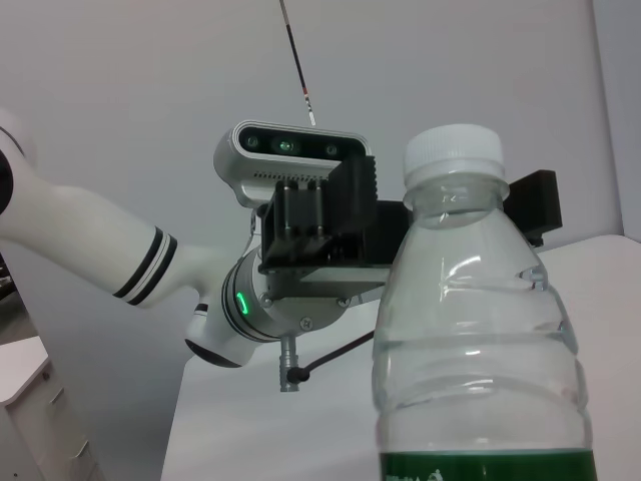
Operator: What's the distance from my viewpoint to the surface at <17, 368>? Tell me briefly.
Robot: Along the camera's viewing axis, the surface at <17, 368> is 152.7 cm out.
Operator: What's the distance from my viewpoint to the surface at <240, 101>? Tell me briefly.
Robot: Along the camera's viewing axis, the surface at <240, 101> is 72.3 cm out.
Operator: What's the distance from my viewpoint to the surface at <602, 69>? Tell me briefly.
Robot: Along the camera's viewing axis, the surface at <602, 69> is 74.1 cm out.
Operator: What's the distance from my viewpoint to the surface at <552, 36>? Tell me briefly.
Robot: Along the camera's viewing axis, the surface at <552, 36> is 73.1 cm out.
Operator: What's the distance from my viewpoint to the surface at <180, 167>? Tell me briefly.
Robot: Along the camera's viewing axis, the surface at <180, 167> is 73.1 cm out.
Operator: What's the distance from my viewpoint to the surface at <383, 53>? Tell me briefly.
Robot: Along the camera's viewing axis, the surface at <383, 53> is 72.3 cm out.
